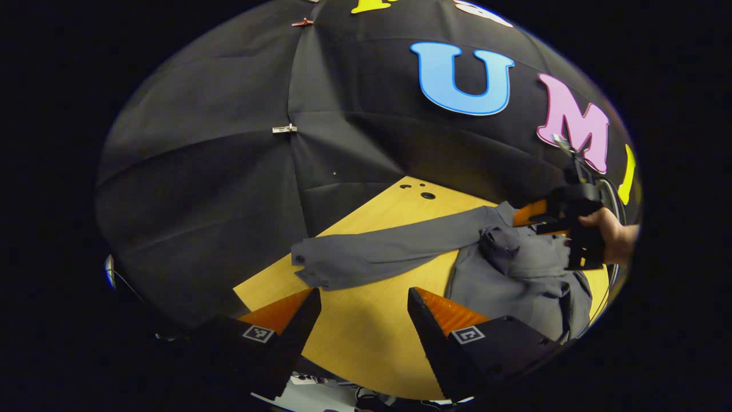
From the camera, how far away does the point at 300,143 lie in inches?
25.56

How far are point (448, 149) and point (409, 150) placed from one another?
15.8 cm

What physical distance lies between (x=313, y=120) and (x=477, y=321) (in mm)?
777

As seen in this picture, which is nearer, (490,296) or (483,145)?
(490,296)

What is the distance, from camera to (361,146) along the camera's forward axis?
28.11 inches

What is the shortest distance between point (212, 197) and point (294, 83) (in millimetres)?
569

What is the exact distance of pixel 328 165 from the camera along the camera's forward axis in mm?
730

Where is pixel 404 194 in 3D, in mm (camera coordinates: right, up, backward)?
(141, 64, -650)

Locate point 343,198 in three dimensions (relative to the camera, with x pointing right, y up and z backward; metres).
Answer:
(-0.096, 0.055, -0.804)

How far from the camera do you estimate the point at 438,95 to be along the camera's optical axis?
1.435ft

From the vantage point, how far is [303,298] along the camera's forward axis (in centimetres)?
12.5

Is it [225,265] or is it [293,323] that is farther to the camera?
[225,265]

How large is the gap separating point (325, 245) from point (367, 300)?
0.14 m

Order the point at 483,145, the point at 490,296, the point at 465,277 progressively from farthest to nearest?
the point at 483,145, the point at 465,277, the point at 490,296

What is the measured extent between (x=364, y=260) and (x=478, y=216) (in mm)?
390

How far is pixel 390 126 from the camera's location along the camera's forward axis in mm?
623

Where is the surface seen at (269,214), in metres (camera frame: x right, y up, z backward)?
(-0.383, -0.020, -0.659)

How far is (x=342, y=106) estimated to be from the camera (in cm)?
63.5

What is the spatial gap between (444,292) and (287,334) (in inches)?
11.24

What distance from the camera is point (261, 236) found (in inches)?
25.78

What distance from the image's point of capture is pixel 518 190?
0.48 m

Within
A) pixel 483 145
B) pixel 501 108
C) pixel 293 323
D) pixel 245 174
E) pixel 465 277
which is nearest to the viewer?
pixel 293 323

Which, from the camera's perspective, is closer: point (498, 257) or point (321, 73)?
point (498, 257)
